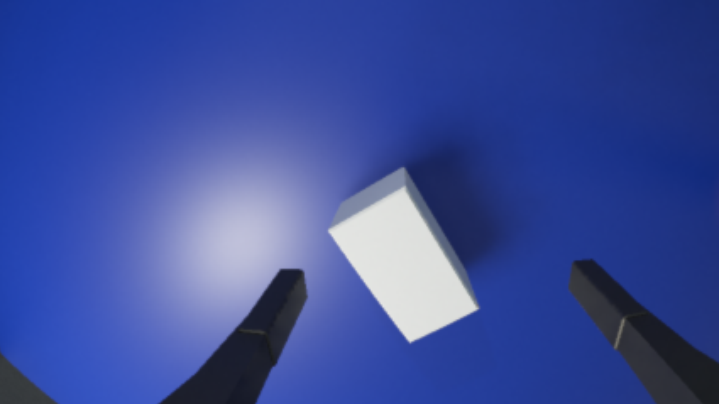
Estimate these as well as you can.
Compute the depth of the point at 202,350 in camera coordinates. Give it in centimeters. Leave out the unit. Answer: 30
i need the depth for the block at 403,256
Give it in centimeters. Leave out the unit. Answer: 19
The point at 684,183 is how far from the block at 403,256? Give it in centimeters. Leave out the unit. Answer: 24
